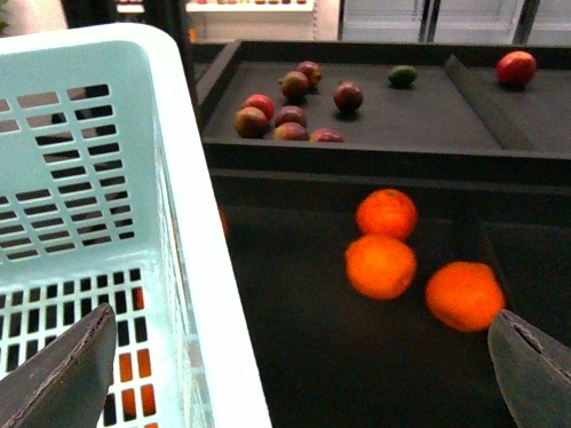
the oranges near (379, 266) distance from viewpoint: 0.639 metres.
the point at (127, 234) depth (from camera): 0.359 metres.
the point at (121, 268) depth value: 0.369 metres.
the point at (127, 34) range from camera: 0.265 metres.
